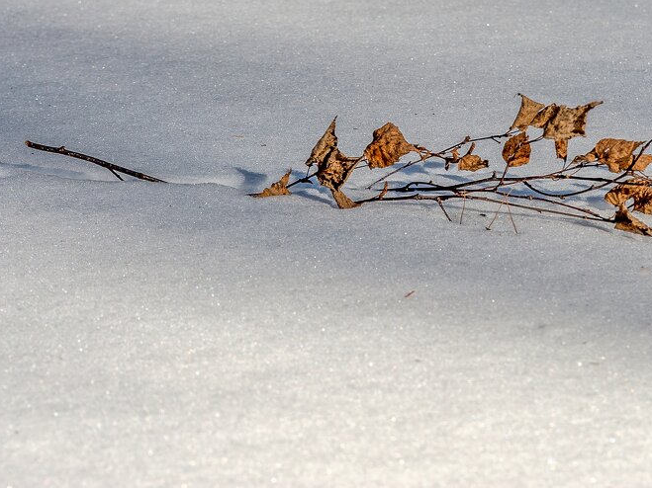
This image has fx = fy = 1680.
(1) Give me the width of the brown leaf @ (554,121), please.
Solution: I'd put it at 0.05m.
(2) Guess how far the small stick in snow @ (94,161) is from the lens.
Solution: Approximately 1.29m.
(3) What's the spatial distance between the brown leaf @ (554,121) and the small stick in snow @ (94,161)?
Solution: My estimate is 0.35m.
